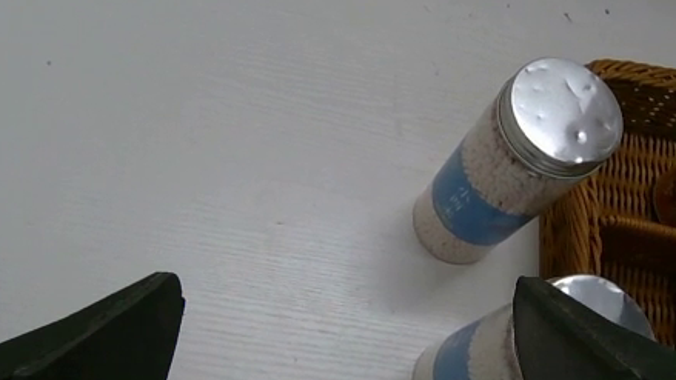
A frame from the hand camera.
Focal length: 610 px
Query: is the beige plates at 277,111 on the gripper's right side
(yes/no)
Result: I can't spot any beige plates.
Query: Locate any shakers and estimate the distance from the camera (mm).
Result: 493,357, 254 mm
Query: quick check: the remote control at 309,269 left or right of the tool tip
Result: There isn't a remote control in this view.
